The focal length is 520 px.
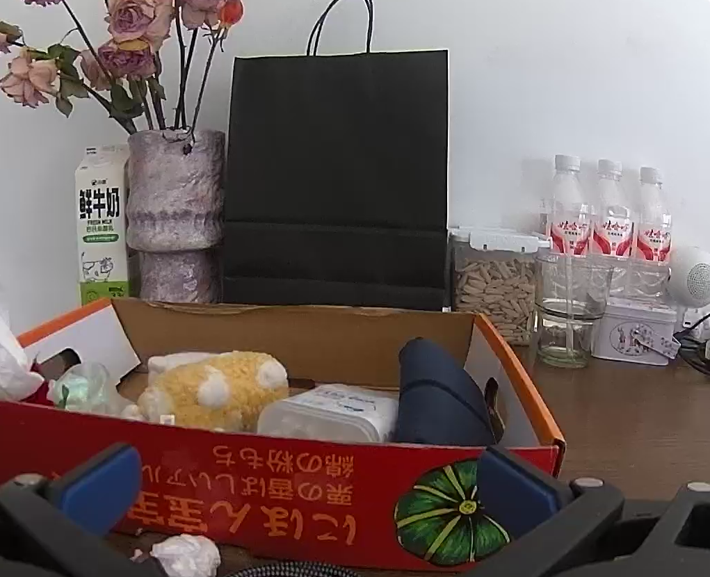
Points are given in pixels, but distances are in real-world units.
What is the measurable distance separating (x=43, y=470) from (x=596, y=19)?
783 mm

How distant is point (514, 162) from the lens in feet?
2.13

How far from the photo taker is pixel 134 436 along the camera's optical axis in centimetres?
20.6

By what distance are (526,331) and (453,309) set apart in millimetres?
90

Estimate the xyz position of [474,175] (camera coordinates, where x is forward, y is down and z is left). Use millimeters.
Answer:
(659, -149, -158)

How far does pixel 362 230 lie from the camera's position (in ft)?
1.89

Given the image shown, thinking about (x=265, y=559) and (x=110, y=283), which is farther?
(x=110, y=283)

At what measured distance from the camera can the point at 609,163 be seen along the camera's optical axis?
23.81 inches

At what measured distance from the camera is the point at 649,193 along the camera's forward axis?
1.972 feet

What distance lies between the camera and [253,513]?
21.3 cm

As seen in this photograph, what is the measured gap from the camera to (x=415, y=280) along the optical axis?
1.885ft

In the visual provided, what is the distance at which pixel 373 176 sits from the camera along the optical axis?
1.859 feet

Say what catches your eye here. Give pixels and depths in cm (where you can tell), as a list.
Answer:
- crumpled white paper ball [188,562]: 18.9 cm
- clear plastic tub [331,412]
- yellow plush toy [220,388]: 28.1 cm
- jar [494,283]: 57.1 cm
- tin [637,332]: 53.0 cm

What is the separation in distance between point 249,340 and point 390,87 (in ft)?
1.05

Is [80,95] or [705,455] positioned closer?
[705,455]

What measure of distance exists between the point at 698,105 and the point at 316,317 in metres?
0.63

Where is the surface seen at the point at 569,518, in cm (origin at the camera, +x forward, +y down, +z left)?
(7.4, 3.7, -3.6)

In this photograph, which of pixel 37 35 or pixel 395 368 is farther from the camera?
pixel 37 35
